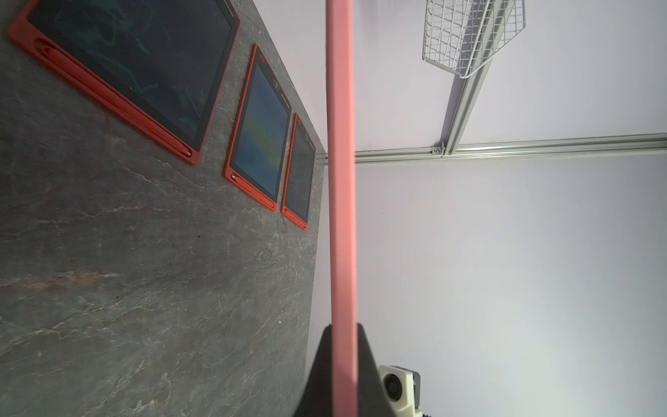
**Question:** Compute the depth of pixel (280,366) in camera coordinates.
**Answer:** Approx. 45.9 centimetres

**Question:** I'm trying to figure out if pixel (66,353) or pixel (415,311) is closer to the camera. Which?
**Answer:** Pixel (66,353)

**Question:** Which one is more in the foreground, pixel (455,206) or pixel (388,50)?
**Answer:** Pixel (388,50)

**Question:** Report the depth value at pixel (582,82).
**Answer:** Approx. 49.7 centimetres

